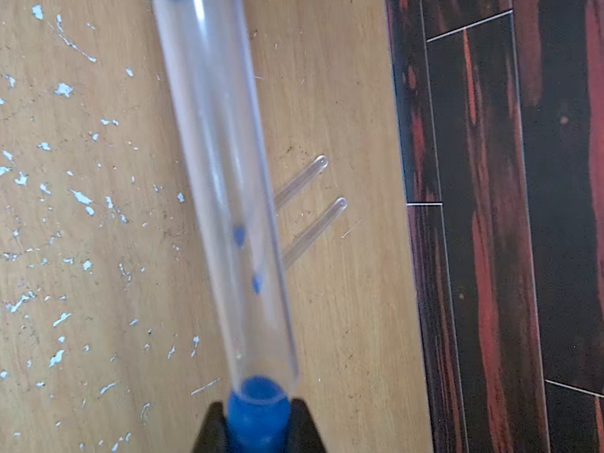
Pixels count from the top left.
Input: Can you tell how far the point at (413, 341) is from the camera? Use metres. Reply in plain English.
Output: From the lens, the point at (413, 341) is about 0.65 m away.
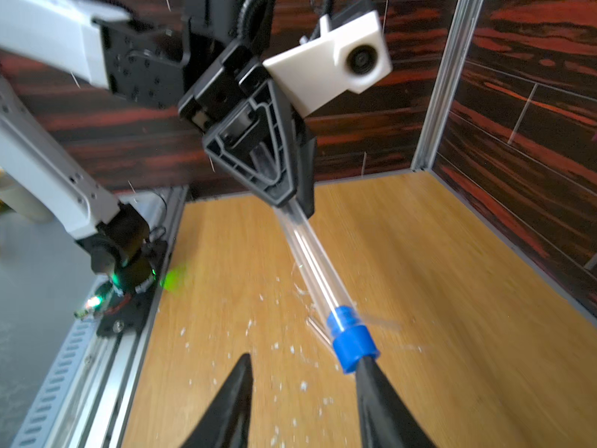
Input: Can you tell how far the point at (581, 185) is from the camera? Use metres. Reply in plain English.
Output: From the lens, the point at (581, 185) is about 0.41 m away.
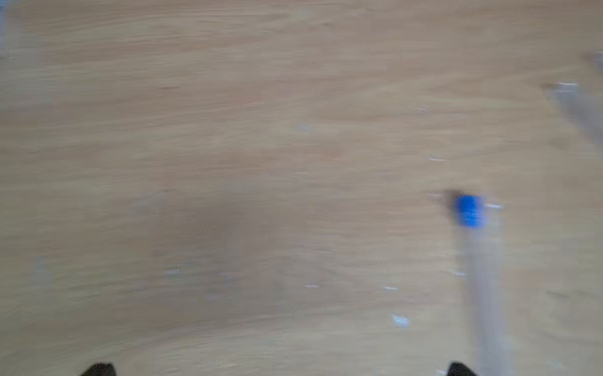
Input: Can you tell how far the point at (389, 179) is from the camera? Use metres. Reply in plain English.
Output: From the lens, the point at (389, 179) is about 0.28 m away.
